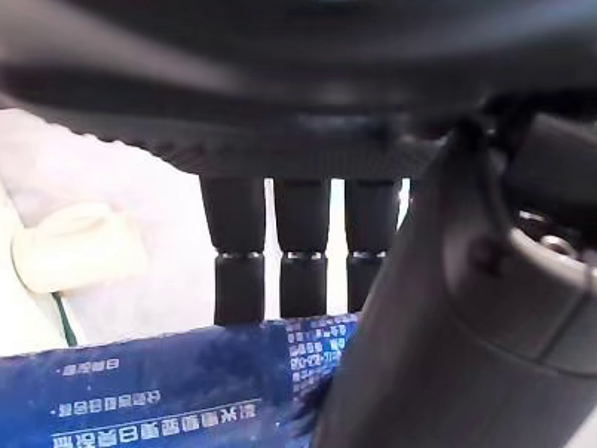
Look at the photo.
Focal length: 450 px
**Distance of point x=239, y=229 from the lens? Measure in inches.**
About 5.4 in.

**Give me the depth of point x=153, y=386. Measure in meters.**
About 0.105 m.

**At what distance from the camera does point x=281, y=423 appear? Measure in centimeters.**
About 10.1 cm.

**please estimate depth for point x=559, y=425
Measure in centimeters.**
About 5.2 cm.

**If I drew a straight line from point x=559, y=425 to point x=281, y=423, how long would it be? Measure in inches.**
About 2.6 in.

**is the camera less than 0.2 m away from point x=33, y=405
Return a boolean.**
True

